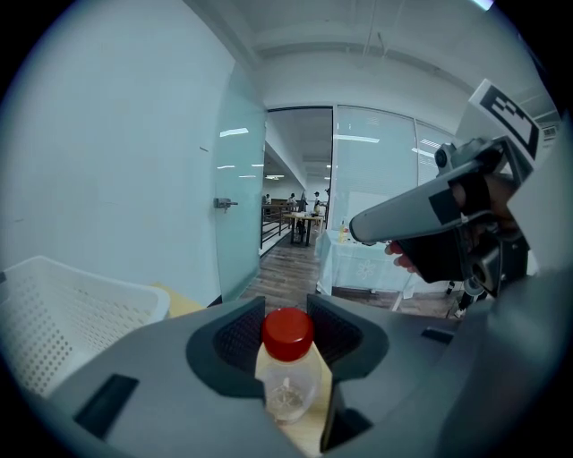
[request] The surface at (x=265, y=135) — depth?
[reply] 1.62 m
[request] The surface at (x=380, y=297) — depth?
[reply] 1.38 m
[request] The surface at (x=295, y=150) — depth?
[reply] 3.55 m
